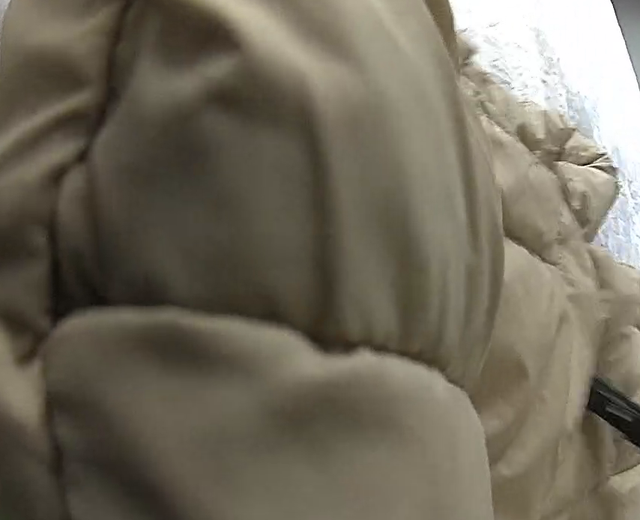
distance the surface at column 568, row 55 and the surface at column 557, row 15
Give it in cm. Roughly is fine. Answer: 8
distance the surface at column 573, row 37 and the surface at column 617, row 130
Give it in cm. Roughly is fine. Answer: 17
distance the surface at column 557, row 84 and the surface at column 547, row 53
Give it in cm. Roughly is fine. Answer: 4
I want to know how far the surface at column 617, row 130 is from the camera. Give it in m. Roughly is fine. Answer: 0.62
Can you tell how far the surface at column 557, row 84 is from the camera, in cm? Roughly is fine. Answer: 46
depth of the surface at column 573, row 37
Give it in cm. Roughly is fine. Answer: 58
